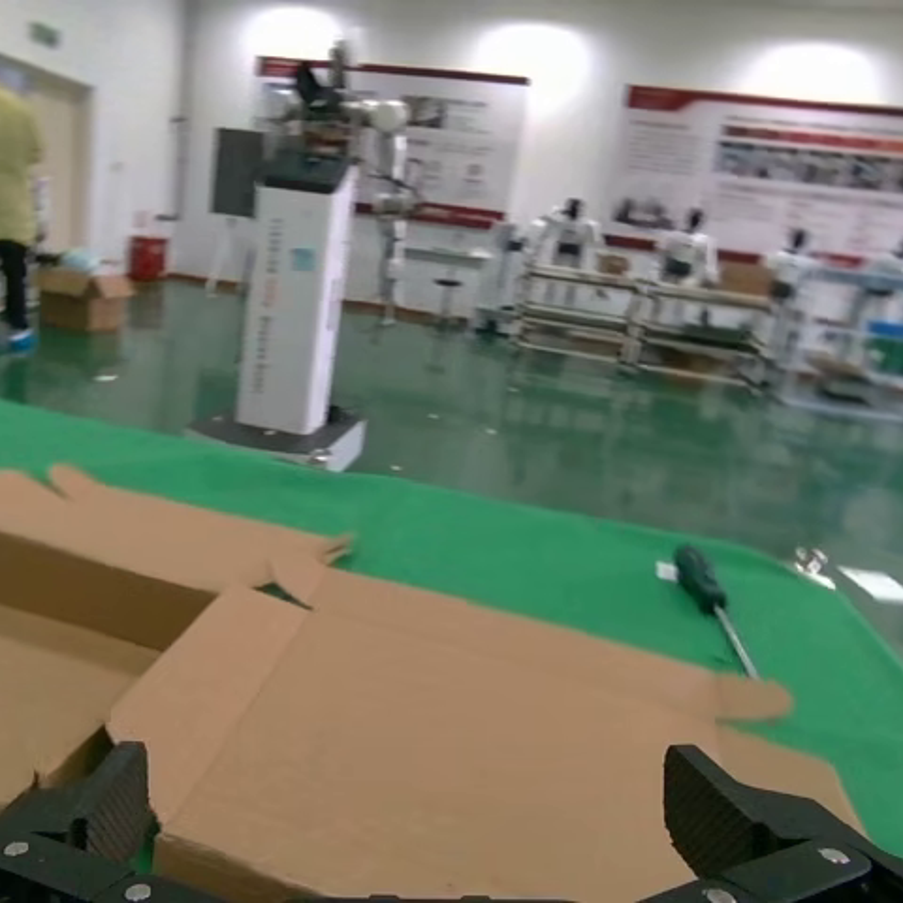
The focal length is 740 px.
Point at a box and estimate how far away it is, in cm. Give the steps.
Location: (79, 301)
Edge pixels: (40, 300), (126, 300)
Apparent size = 126 - 40 = 86 px
Actual size ≈ 61.3 cm
Distance from the camera = focal length · actual size / apparent size = 740 · 61.3 / 86 = 527.5 cm
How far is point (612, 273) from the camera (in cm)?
620.8
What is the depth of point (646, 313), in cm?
613.2
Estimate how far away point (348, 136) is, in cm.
258.4
